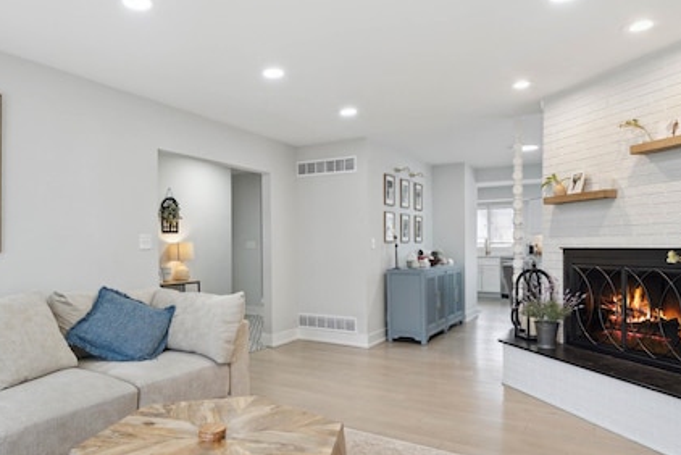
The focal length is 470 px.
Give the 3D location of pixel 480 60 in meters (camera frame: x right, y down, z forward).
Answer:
(0.94, -1.15, 3.45)

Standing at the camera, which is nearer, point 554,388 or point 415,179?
point 554,388

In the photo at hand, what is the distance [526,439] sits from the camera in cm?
304

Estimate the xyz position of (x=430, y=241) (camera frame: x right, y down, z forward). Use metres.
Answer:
(1.40, 0.23, 7.93)

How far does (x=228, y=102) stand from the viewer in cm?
413

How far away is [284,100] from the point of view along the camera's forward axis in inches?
164

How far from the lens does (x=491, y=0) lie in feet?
8.60

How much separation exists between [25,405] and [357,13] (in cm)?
260

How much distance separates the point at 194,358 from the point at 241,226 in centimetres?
476

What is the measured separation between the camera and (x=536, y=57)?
345 centimetres

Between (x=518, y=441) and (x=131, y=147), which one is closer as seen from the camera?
(x=518, y=441)

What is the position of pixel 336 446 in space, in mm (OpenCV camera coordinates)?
(-22, 797, 1728)

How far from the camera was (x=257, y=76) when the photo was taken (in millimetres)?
3543

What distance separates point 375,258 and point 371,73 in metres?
2.76

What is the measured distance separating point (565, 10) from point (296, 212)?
3855mm

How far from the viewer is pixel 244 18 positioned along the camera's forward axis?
8.64 feet

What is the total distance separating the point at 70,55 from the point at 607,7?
3209 mm

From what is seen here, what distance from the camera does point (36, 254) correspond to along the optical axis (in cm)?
299

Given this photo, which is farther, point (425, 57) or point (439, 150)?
point (439, 150)

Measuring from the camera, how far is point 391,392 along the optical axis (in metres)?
3.88

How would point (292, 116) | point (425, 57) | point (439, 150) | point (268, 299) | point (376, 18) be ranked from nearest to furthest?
1. point (376, 18)
2. point (425, 57)
3. point (292, 116)
4. point (268, 299)
5. point (439, 150)

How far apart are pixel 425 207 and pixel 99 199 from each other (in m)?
5.31

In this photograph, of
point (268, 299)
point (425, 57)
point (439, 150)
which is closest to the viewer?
point (425, 57)
